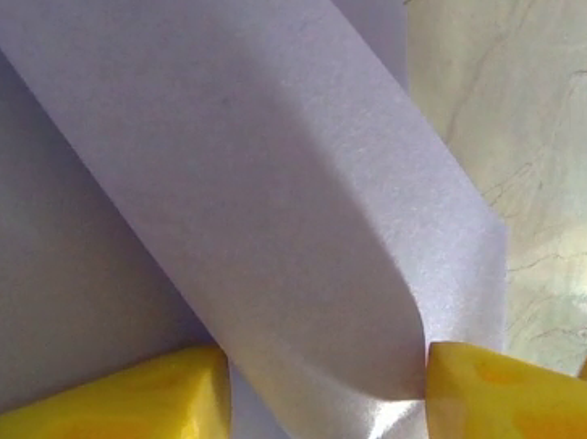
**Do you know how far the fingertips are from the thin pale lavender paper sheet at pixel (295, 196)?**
about 0.032 meters

